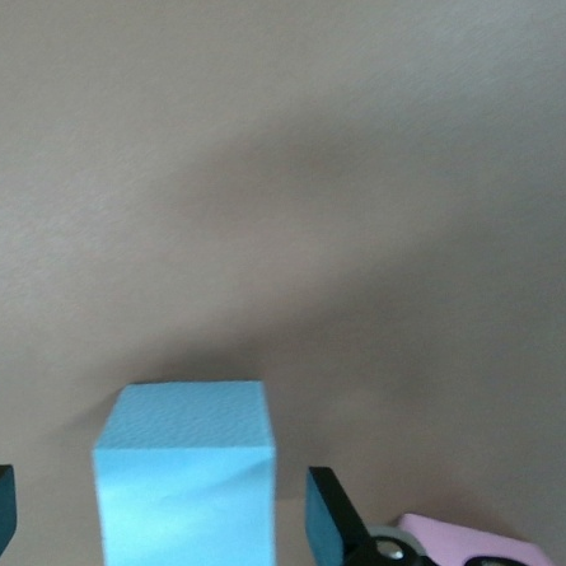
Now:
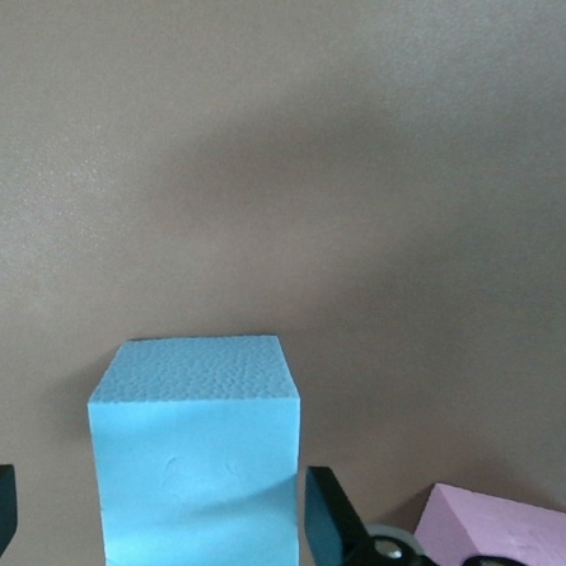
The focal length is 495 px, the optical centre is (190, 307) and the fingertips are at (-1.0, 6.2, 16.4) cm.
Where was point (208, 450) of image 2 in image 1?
[196, 490]
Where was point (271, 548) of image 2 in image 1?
out of view
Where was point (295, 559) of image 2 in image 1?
out of view
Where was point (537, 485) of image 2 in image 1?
[498, 514]
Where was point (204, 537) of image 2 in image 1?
[194, 564]
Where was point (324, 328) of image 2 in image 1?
[303, 374]
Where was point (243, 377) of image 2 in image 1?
[228, 424]
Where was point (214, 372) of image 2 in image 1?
[203, 418]
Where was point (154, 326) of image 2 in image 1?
[153, 369]
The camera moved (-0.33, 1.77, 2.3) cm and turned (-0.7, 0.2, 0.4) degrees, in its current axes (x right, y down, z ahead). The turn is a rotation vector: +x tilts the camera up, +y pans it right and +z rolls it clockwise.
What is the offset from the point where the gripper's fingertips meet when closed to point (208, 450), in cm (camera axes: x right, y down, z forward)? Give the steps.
In image 1: (196, 490)
Lens distortion: small
Without the rotation = (196, 490) rotated by (0.7, -0.2, -0.4) degrees = (195, 483)
Parallax in y = 483 - 450 = 33 px
Pixels from centre = 483 - 307 = 176 px
Depth = (focal length * move down - pixels from centre * move ahead) / parallax = (495 * 1.77 - 176 * 2.3) / 33 = (876.15 - 404.8) / 33 = 471.35 / 33 = 14.3 cm
Right of the camera = (x - centre x) * depth / focal length = (208 - 190) * 14.3 / 495 = 0.5 cm
Down from the camera = (y - centre y) * depth / focal length = (450 - 307) * 14.3 / 495 = 4.1 cm
Offset = (right, down, depth) - fingertips = (0.5, 4.1, 14.3) - (-1.0, 6.2, 16.4) = (1.5, -2.1, -2.1) cm
Between the fingers? no
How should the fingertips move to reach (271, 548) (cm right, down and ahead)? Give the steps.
In image 1: out of view, so can't triangulate
Depth by eye: about 14.6 cm
Right of the camera = (x - centre x) * depth / focal length = (271 - 190) * 14.6 / 495 = 2.4 cm
Down from the camera = (y - centre y) * depth / focal length = (548 - 307) * 14.6 / 495 = 7.1 cm
Offset = (right, down, depth) - fingertips = (2.4, 7.1, 14.6) - (-1.0, 6.2, 16.4) = (3.4, 0.9, -1.8) cm
Between the fingers? maybe
